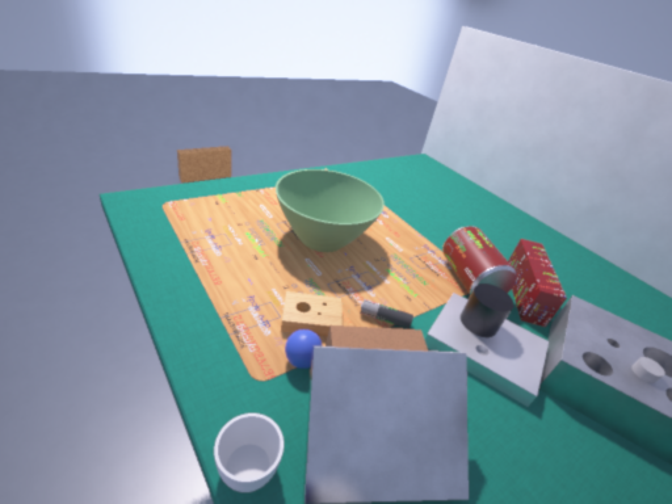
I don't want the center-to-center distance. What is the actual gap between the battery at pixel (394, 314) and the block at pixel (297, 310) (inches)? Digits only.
1.1

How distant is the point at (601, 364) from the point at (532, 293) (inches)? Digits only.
5.1

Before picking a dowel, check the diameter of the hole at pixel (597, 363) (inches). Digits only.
1.3

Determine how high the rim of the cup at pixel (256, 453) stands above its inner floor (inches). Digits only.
1.5

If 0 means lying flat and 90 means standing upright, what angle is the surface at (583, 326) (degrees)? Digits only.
0

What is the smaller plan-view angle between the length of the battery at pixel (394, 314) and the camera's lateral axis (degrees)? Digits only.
16

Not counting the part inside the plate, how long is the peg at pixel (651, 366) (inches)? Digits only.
0.5

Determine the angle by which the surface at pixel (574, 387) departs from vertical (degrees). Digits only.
0

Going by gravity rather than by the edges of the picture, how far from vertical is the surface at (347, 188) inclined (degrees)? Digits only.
23

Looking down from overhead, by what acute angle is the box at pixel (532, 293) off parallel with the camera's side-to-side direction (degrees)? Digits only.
78

